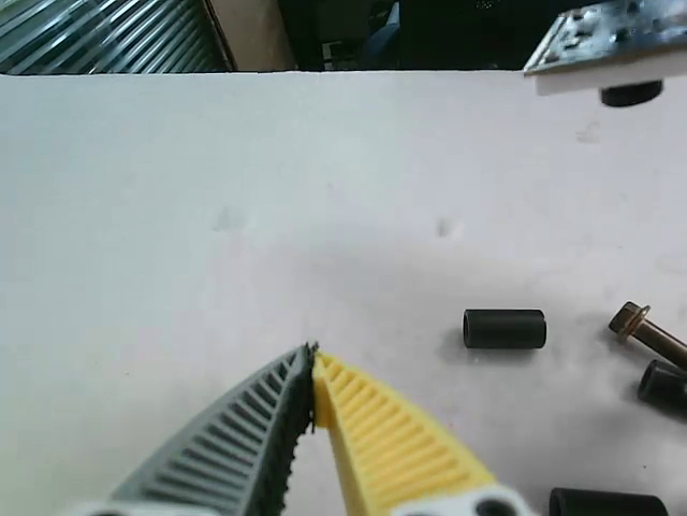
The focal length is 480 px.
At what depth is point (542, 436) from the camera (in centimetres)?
20.9

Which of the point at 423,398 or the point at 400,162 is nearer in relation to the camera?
the point at 423,398

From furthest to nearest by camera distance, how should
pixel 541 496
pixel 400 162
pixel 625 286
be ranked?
1. pixel 400 162
2. pixel 625 286
3. pixel 541 496

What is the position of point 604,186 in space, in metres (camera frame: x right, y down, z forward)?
(0.164, -0.047, 0.307)

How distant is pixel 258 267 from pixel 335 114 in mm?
171

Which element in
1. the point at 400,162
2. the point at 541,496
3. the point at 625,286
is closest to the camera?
the point at 541,496

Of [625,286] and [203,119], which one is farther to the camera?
[203,119]

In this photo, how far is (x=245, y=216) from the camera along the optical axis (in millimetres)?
334

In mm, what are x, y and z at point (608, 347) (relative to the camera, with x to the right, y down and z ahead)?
(126, 42, 234)

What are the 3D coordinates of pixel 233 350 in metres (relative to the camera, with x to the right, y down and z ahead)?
(-0.060, 0.048, 0.261)

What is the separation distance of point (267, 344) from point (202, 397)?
4.2cm

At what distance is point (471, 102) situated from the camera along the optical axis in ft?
1.28

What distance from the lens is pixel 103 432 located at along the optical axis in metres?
0.24

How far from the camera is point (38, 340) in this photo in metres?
0.28

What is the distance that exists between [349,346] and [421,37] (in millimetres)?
627

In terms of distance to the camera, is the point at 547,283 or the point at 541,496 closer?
the point at 541,496

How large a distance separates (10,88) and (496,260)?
561 mm

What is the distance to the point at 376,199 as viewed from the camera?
0.33 m

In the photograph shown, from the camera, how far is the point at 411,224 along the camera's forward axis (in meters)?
0.31

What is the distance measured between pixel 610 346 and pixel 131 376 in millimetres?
244

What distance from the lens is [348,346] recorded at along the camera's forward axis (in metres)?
0.25

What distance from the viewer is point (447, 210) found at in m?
0.31

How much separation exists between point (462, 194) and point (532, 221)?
4.9 cm
